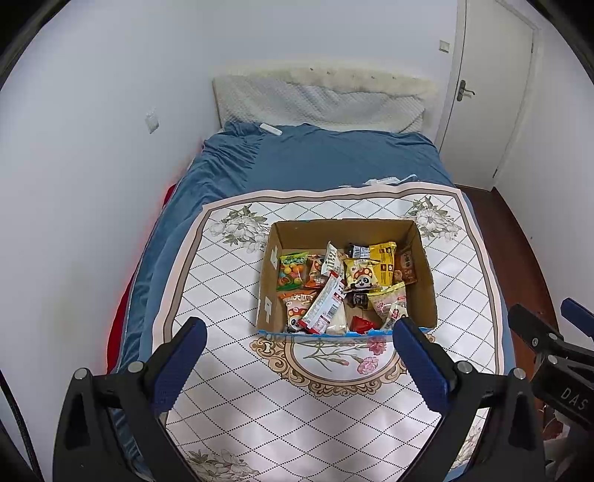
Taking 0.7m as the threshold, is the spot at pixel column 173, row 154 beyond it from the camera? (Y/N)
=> Y
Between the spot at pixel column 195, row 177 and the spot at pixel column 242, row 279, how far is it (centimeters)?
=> I'd say 80cm.
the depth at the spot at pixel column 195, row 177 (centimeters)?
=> Estimated at 105cm.
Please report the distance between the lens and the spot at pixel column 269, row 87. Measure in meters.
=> Estimated at 1.23m.
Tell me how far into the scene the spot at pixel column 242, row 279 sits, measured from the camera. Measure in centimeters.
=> The depth is 53cm.
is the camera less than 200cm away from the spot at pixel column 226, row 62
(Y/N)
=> Y
